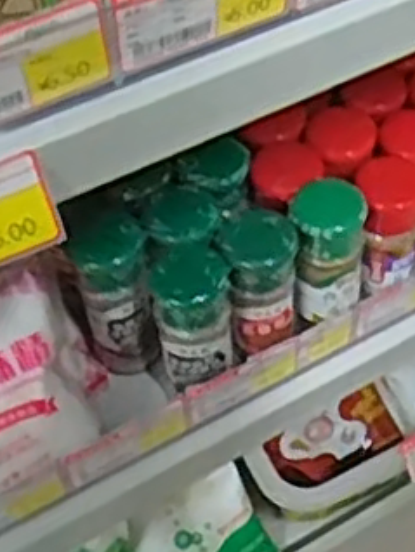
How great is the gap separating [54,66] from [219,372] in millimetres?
253

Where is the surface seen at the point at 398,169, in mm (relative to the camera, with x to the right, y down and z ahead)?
(107, -60, 563)

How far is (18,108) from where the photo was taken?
34.9 cm

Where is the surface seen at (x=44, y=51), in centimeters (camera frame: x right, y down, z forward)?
(-5.3, -7.4, 33.4)

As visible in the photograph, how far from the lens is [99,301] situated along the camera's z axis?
56.1cm

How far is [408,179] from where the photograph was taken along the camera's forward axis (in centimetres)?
56.1

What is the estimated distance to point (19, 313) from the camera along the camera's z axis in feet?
1.701

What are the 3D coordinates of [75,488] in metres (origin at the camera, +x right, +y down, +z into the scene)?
(-0.070, 0.113, 0.562)

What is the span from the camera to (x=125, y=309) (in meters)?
0.566

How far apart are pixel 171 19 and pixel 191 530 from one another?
508 mm

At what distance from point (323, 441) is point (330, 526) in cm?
8.0

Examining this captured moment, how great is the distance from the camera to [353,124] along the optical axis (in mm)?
584

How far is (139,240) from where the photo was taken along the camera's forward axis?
0.539m

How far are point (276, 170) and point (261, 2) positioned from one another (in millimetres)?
204

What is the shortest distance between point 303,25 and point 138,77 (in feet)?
0.224

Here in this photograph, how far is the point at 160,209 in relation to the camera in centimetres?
54.3

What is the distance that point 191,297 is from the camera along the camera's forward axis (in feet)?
1.684

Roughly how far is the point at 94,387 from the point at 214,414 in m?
0.076
